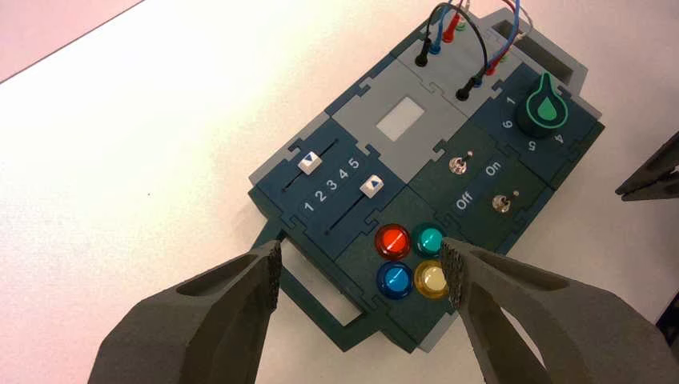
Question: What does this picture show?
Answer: A dark robot gripper is open over a grey and dark control board with buttons, sliders, switches, a knob and plugged-in wires, lying on a pale surface.

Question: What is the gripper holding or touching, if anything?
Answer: It doesn't appear to be holding anything.

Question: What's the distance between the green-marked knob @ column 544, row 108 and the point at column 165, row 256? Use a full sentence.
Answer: The Euclidean distance from the green-marked knob @ column 544, row 108 to the point at column 165, row 256 measures 422 millimetres.

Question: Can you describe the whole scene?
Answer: A toy-like control board made of interlocking panels lies at an angle on a pale surface, with a handle at its lower left end. It has four coloured buttons, two white sliders beside the numbers 1 to 5, two metal toggle switches marked Off and On, a green and black dial, and several coloured wires plugged in at the top. Two dark gripper fingers reach in from the bottom, and another dark pointed object comes in from the right edge.

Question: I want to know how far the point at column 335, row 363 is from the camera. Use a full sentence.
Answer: The depth of the point at column 335, row 363 is 352 millimetres.

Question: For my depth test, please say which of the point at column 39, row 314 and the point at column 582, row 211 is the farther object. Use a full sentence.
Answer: In terms of distance to the camera, between the point at column 39, row 314 and the point at column 582, row 211 the larger belongs to the point at column 582, row 211.

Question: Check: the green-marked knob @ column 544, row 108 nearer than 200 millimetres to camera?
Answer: No.

